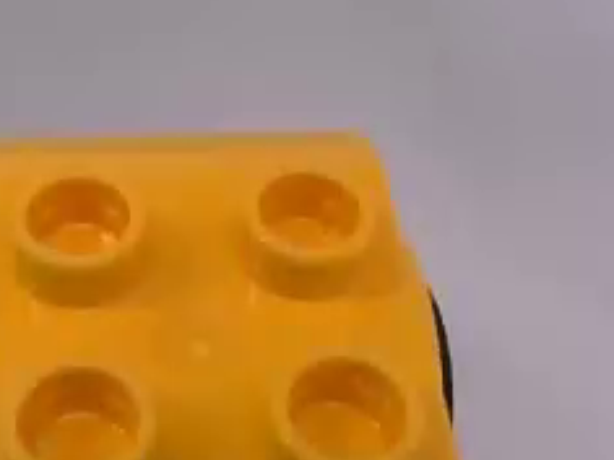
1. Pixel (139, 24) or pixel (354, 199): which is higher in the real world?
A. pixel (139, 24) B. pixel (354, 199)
B
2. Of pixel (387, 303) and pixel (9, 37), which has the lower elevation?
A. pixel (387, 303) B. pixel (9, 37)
B
